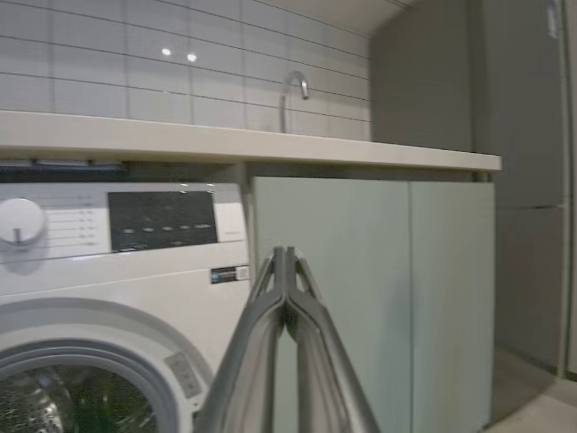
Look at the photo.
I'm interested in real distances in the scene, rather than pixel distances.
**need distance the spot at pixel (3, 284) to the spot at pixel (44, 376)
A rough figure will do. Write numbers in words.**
Thirteen centimetres.

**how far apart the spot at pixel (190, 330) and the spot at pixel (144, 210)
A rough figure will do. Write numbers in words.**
Eighteen centimetres.

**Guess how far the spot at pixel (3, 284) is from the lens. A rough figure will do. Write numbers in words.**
Thirty-three centimetres.

